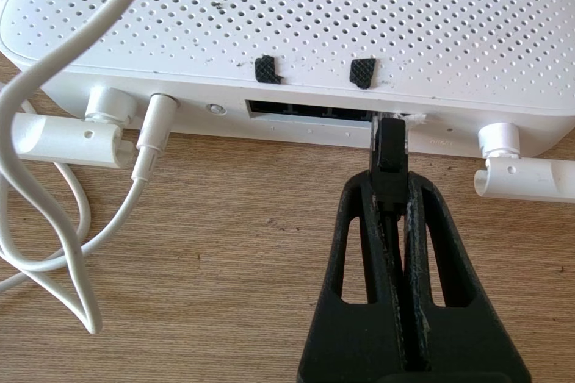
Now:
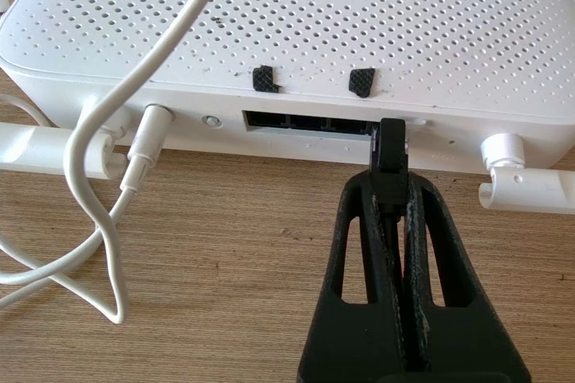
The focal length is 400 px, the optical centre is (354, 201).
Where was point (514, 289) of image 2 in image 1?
[511, 282]
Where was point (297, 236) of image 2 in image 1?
[283, 227]
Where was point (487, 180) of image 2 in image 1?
[483, 167]
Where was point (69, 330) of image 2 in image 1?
[41, 326]
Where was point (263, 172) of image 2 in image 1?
[248, 160]
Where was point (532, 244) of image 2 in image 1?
[531, 234]
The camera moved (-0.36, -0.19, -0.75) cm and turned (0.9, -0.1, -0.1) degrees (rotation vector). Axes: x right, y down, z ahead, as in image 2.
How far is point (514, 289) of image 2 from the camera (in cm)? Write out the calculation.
Same point in image 1: (511, 282)
Lens distortion: small
Without the rotation = (511, 282) rotated by (-0.9, 0.1, 0.1) degrees = (512, 289)
Shift in x = 512 - 514 = -2 px, too small to triangulate
Estimated depth ~ 14.8 cm
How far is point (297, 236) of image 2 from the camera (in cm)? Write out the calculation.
Same point in image 1: (283, 227)
Lens distortion: small
Without the rotation = (283, 227) rotated by (-0.9, 0.1, 0.1) degrees = (284, 233)
Shift in x = 284 - 297 = -13 px
Pixels from centre = 284 - 354 = -70 px
Depth = (focal length * move right - pixels from centre * move ahead) / shift = (400 * (-0.36) - (-70) * (-0.75)) / (-13) = (-144 - 52.5) / (-13) = -196.5 / (-13) = 15.1 cm
